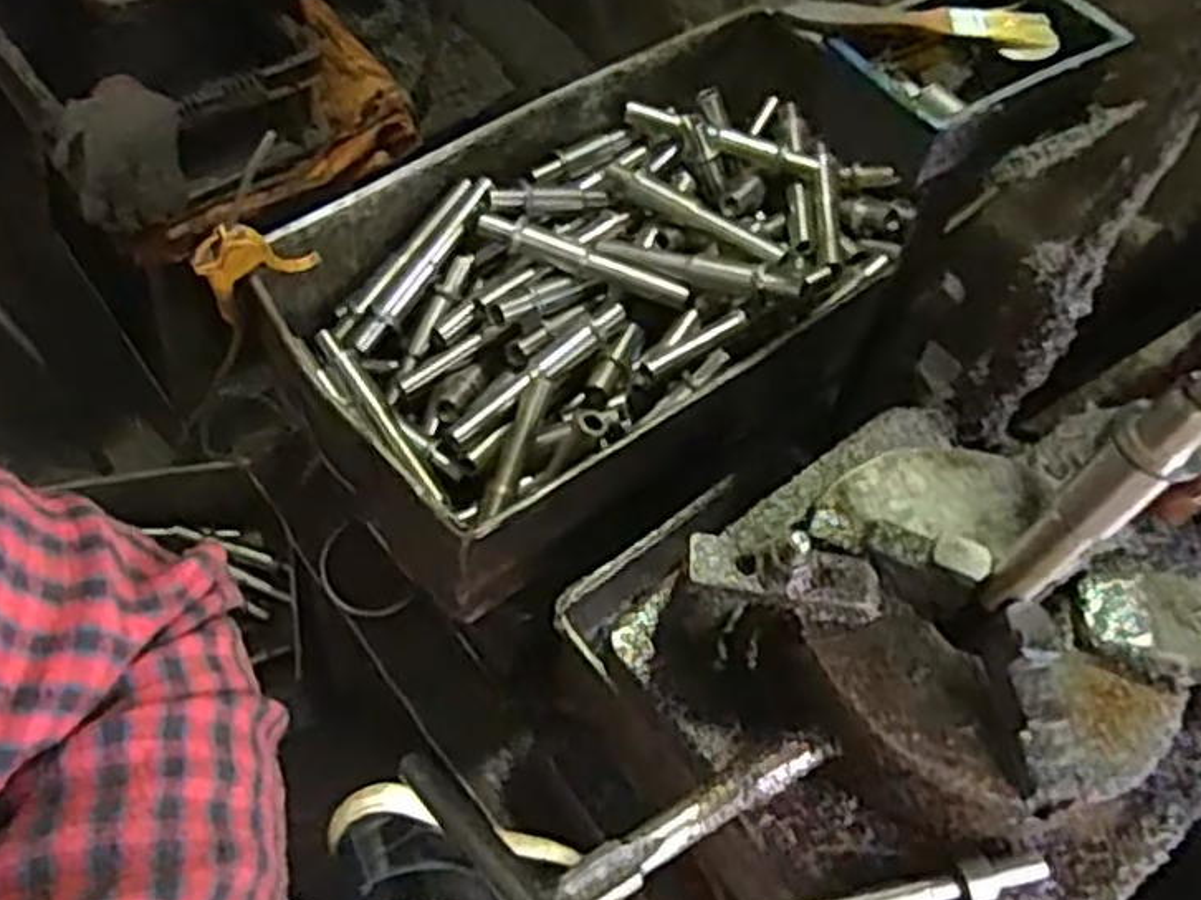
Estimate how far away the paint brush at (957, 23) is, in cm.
61.2
